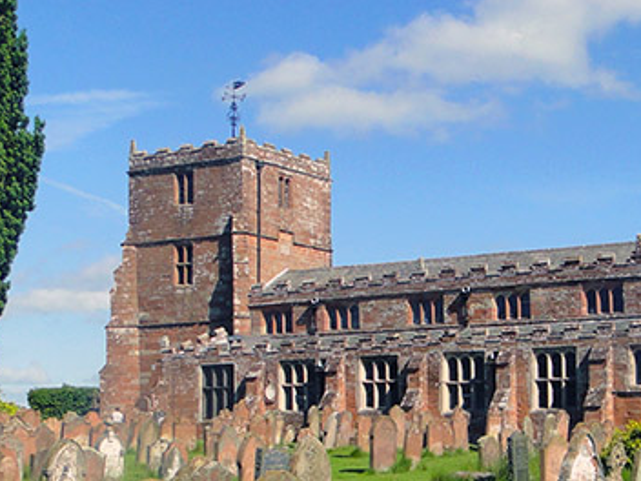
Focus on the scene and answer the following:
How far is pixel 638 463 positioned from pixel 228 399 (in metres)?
25.2

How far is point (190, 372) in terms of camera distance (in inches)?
1682

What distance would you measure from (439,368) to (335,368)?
3.76 metres

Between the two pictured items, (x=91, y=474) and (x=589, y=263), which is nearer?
(x=91, y=474)

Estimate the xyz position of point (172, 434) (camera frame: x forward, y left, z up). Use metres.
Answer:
(32.90, 4.26, -5.59)

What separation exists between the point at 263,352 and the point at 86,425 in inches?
459

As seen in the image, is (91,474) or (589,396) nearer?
(91,474)

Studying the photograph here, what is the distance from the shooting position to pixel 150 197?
5097 centimetres

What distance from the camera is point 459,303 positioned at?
41.3 metres

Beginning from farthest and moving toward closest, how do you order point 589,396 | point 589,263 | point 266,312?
point 266,312 → point 589,263 → point 589,396

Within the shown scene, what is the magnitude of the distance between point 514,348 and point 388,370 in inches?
191

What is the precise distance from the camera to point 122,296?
165 ft

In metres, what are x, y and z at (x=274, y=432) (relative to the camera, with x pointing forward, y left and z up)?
(32.39, 1.32, -5.48)

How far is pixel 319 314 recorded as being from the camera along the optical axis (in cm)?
4445

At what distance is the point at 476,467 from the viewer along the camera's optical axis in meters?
25.4

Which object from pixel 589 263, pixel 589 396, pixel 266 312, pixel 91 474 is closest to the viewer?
pixel 91 474

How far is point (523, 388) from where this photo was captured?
35209 mm

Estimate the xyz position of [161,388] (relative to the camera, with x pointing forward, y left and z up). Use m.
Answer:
(43.24, 5.98, -5.61)

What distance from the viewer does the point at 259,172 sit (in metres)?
49.3

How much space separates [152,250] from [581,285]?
20.1 metres

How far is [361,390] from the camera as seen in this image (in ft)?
128

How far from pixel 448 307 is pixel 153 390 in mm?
11755
